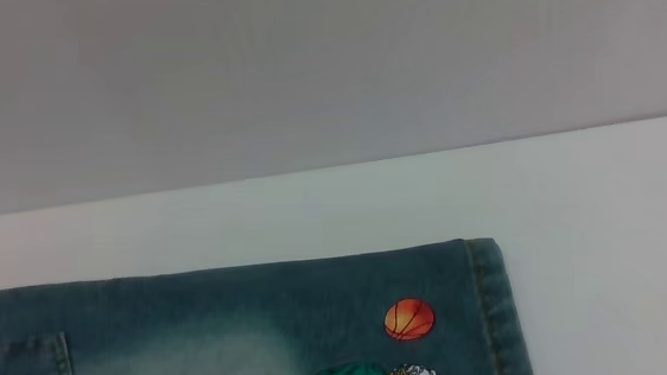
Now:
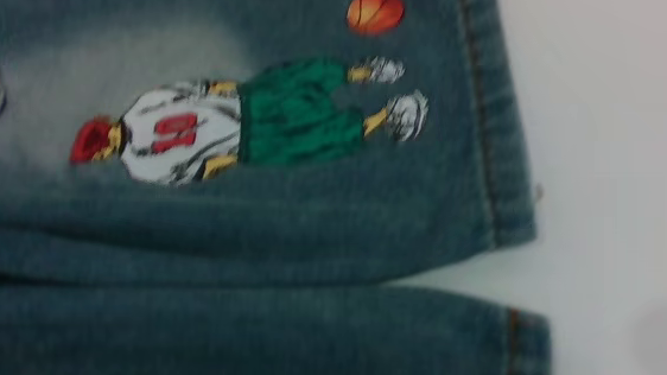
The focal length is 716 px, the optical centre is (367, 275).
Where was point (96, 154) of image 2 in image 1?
out of view
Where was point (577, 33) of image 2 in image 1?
[592, 341]
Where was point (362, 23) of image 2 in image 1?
[398, 330]
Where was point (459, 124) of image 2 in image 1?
out of view
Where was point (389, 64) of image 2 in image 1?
[424, 372]
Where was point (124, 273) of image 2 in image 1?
out of view
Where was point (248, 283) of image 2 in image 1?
out of view
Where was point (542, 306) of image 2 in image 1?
out of view
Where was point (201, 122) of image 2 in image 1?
out of view
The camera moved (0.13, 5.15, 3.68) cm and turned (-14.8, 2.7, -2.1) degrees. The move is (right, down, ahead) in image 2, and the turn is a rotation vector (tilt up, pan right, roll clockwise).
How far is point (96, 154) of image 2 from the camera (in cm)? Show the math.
Match in image 1: out of view, so can't triangulate
Depth ~ 33.7 cm
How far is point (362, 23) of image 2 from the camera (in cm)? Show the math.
Match in image 1: (398, 330)
Lens distortion: small
Without the rotation = (398, 330) rotated by (14.8, -2.7, 2.1) degrees = (366, 144)
Shift in y = 144 - 23 = 121 px
Pixels from centre = 144 - 275 = -131 px
Depth = (focal length * move down - pixels from centre * move ahead) / shift = (716 * 5.15 - (-131) * 3.68) / 121 = (3687.4 - (-482.08)) / 121 = 4169.48 / 121 = 34.5 cm
